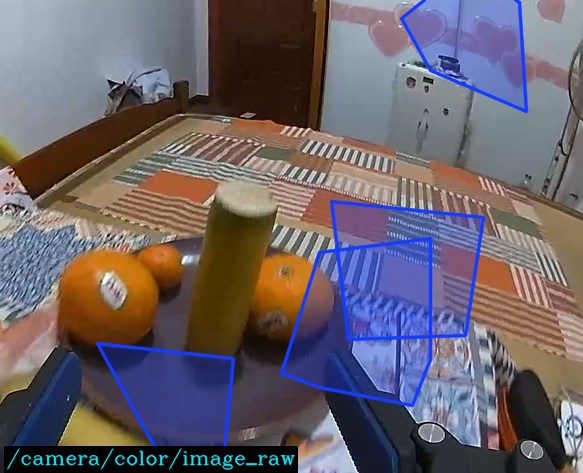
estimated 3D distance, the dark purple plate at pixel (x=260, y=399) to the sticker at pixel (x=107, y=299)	107 millimetres
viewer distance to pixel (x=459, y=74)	1561 millimetres
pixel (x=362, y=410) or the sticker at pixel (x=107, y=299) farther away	the sticker at pixel (x=107, y=299)
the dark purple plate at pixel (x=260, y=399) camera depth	210 millimetres
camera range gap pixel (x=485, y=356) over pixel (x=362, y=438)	193 millimetres
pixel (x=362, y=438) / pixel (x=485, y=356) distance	246 millimetres
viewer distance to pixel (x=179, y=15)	2262 millimetres
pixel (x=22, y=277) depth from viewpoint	284 millimetres
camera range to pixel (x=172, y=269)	272 millimetres
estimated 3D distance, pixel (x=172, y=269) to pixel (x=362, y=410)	214 millimetres
